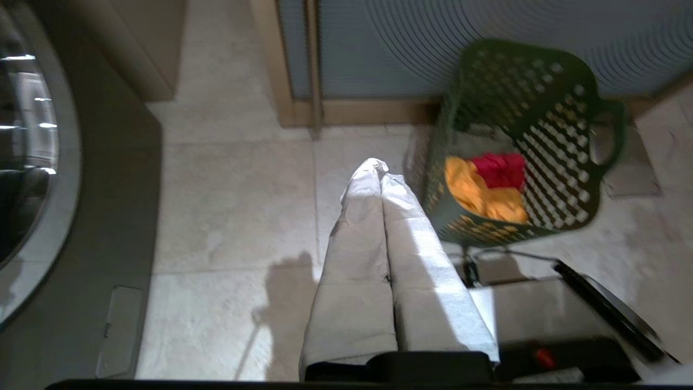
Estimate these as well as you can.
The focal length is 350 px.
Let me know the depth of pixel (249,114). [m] The depth is 1.027 m.
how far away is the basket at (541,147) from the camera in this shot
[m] Maybe 0.825 m.
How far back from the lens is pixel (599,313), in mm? Around 603 mm.
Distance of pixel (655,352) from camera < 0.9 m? yes
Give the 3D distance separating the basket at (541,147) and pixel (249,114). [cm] They're about 78.0 cm apart.
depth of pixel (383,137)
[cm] About 101.2 cm from the camera.
